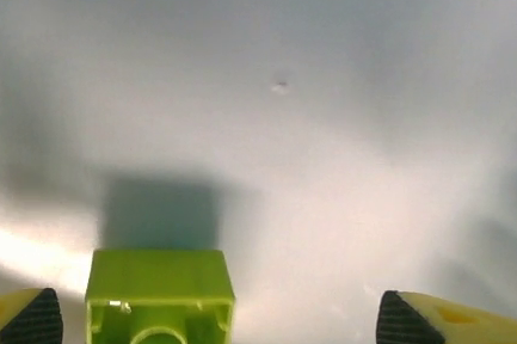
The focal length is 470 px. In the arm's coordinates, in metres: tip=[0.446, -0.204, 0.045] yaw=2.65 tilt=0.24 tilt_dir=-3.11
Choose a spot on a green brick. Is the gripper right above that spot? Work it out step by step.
Green brick: pixel (158, 305)
Spot straight below the gripper: (211, 288)
Gap right in the picture ≈ -0.012 m
Gap up in the picture ≈ -0.004 m
Picture right, in the arm's axes = (cos(yaw), sin(yaw)) = (cos(2.65), sin(2.65)) = (-0.882, 0.472)
Picture up, in the arm's axes = (-sin(yaw), cos(yaw)) = (-0.472, -0.882)
Move = gap right · picture right + gap up · picture up = -0.012 · (-0.882, 0.472) + (-0.004) · (-0.472, -0.882) = (0.012, -0.002) m
Goal = tip + move = (0.446, -0.204) + (0.012, -0.002) = (0.458, -0.206) m
Length of the move = √(0.012² + (-0.002)²) = 0.012 m
Lined up (within 0.02 m)? 0.012 < 0.02, so yes
